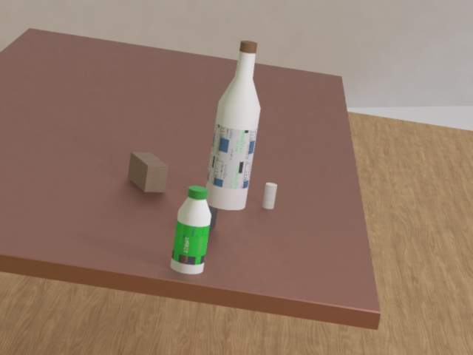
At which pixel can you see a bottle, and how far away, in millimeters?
(234, 136), 2441 millimeters

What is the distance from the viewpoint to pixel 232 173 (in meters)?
2.459

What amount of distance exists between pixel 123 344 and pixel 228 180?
4.248ft

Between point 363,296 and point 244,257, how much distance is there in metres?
0.215

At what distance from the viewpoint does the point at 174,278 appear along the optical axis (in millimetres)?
2090

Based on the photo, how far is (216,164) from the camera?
2.466 m

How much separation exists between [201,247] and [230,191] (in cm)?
36.6

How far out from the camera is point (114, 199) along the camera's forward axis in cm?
243.7

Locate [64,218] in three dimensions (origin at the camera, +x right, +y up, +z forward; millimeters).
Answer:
(-287, -68, 2291)

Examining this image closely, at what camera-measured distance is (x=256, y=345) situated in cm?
378.0

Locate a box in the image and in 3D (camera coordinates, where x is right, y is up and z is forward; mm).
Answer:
(148,171), at (-161, 10, 2497)

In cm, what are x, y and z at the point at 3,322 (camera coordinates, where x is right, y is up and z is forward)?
(-62.3, -38.6, 367.1)

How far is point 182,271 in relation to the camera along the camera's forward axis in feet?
6.951

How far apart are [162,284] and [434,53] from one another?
5.367 m

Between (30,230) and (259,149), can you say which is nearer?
(30,230)

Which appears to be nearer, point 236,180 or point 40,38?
point 236,180

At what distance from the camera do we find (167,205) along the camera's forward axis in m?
2.446

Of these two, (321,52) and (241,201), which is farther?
(321,52)

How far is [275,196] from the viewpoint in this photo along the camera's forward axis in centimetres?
252.4
